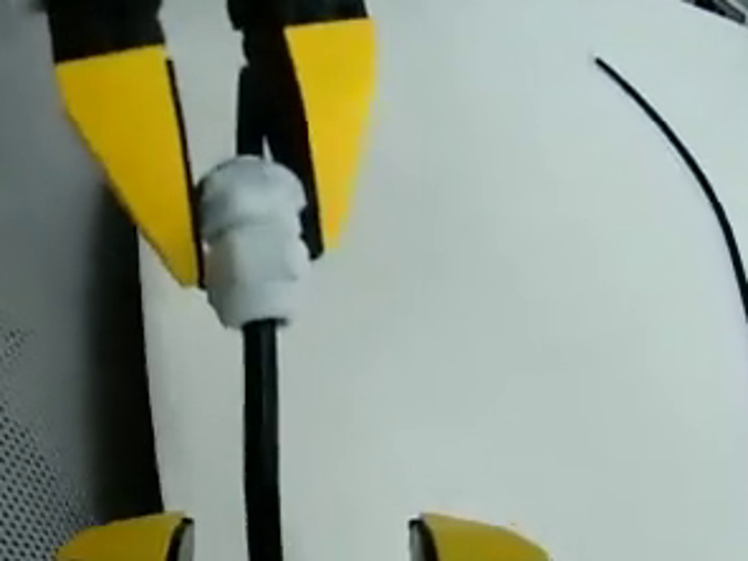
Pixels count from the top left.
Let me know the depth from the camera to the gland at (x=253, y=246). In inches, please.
about 4.1in

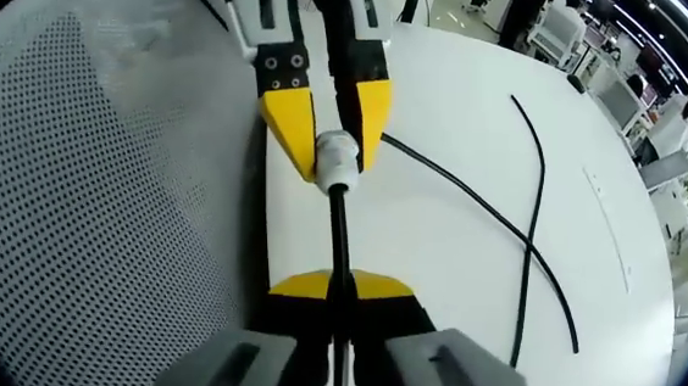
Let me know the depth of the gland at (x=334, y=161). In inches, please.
about 4.5in

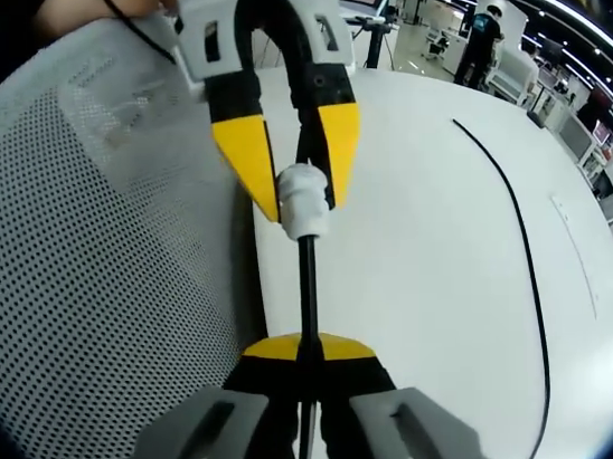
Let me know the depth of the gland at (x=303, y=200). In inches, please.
about 4.1in

